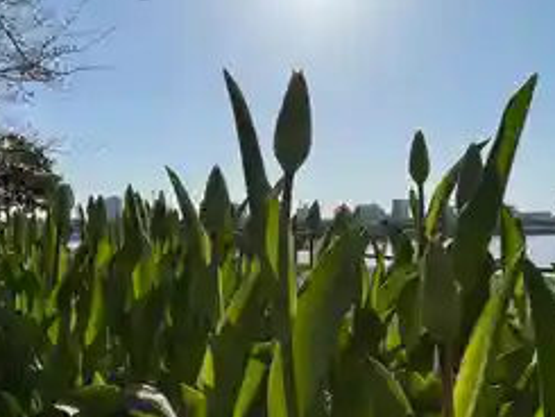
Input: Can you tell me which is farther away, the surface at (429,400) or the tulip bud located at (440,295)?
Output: the surface at (429,400)
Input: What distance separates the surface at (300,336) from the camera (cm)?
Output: Looks like 88.4 cm.
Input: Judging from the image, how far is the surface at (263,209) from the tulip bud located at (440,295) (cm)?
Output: My estimate is 21.3 cm.
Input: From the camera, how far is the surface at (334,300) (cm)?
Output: Depth: 86.0 cm.
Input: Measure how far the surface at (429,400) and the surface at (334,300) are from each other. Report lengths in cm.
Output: Around 13.7 cm.
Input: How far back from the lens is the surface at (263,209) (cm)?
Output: The surface at (263,209) sits about 90.0 cm away.
